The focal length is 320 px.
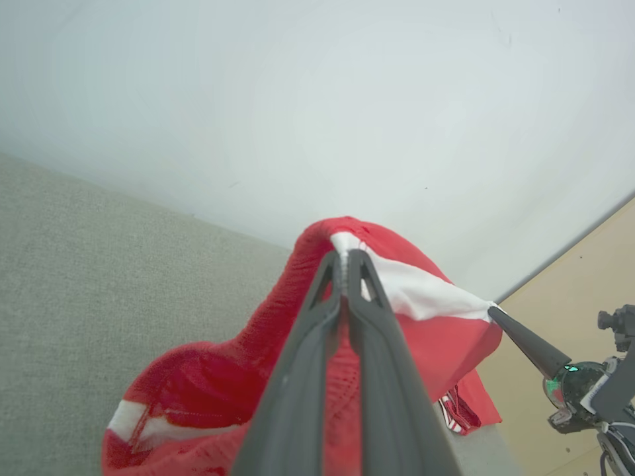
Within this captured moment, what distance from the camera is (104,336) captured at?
0.828 ft

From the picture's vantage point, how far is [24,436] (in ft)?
0.586

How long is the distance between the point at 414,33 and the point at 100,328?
1.910 ft

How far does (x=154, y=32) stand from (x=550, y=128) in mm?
842

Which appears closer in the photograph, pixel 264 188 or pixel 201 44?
pixel 201 44

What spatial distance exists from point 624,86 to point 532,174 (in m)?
0.277

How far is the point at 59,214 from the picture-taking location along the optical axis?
32.5 centimetres

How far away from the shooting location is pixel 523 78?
624mm

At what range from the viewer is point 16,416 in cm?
18.3

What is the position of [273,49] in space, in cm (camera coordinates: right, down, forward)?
(-6.2, -27.2, 47.1)

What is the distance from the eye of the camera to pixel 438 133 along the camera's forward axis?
0.650 meters

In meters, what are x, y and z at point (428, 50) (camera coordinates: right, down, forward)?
(0.191, -0.321, 0.537)

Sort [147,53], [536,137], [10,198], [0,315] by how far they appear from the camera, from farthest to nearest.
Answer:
[536,137] > [147,53] > [10,198] > [0,315]

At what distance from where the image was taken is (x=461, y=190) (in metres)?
0.786

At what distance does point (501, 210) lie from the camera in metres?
0.845

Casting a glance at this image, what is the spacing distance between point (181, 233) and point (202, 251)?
3.8cm

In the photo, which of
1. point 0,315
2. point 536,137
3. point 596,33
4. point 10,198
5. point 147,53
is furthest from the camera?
point 536,137

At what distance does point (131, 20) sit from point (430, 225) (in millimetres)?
720

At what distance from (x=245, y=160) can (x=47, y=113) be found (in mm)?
265

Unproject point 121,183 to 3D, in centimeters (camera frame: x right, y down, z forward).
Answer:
(-30.2, -8.5, 51.3)

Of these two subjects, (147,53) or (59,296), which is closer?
(59,296)

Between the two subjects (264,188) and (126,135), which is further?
(264,188)

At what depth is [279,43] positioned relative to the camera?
1.535 ft
